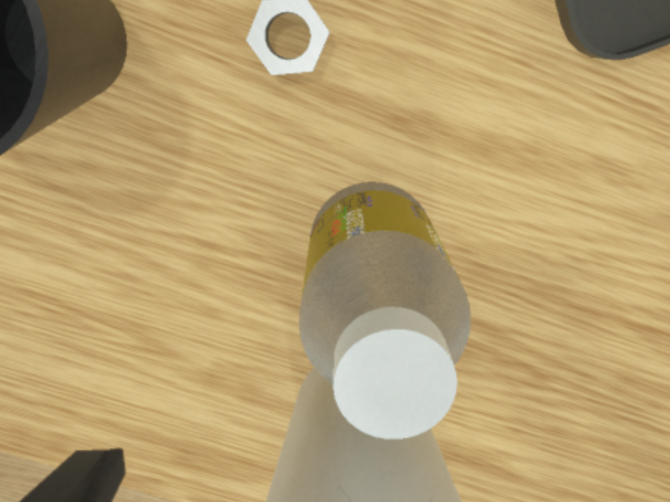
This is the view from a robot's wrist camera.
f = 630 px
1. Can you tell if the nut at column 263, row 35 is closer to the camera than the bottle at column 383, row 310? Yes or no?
No
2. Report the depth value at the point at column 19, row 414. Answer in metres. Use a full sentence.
The estimated depth of the point at column 19, row 414 from the camera is 0.288 m.
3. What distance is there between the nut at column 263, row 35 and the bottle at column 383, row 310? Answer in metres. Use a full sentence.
A string stretched from the nut at column 263, row 35 to the bottle at column 383, row 310 would measure 0.116 m.
